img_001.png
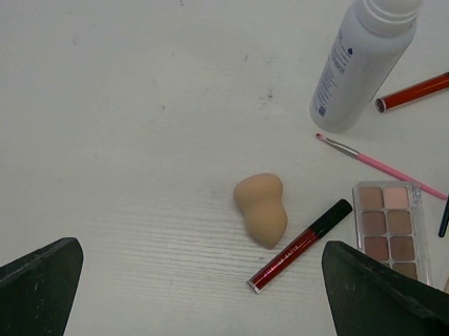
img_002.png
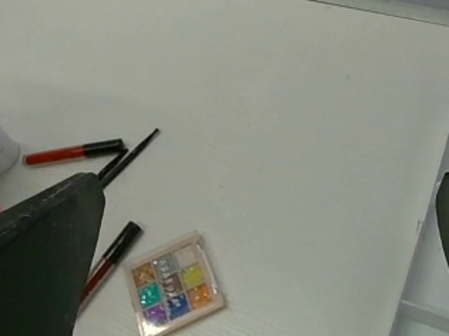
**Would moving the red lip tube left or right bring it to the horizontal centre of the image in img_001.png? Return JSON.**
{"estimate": "left"}

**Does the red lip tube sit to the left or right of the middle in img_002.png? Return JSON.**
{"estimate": "left"}

